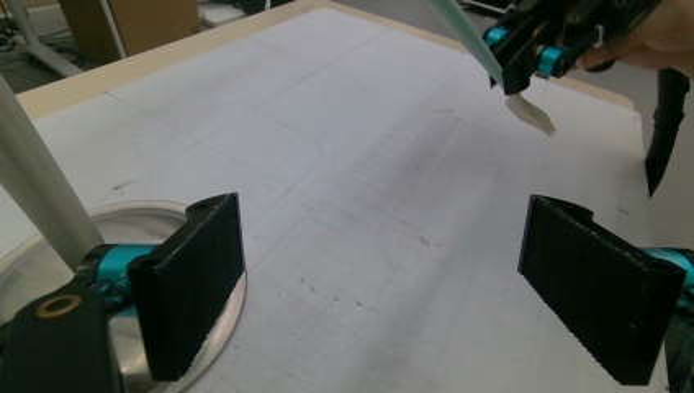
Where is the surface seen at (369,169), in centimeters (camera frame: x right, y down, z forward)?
(2.0, -2.2, 31.6)

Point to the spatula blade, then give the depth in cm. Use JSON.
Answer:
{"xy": [531, 115], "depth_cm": 24.5}

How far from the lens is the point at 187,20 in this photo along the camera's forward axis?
1.79 meters

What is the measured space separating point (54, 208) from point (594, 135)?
49.7 cm

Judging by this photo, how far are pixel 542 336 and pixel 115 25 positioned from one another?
168.9cm

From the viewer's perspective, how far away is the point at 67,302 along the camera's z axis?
5.9 centimetres

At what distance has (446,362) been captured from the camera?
0.20 meters

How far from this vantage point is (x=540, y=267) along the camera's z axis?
9.2 centimetres

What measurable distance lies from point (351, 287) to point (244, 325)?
6.8 centimetres

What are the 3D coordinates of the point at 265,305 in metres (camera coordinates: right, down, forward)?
(-0.048, 0.066, 0.212)

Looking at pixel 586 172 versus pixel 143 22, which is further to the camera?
pixel 143 22

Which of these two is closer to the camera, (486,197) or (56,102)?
(486,197)

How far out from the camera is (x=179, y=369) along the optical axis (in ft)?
0.23

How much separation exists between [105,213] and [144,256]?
0.21 metres

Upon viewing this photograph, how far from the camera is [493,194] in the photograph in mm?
312

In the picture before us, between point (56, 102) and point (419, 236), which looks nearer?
point (419, 236)

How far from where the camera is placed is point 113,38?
54.08 inches

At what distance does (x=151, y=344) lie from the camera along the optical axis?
6.6cm
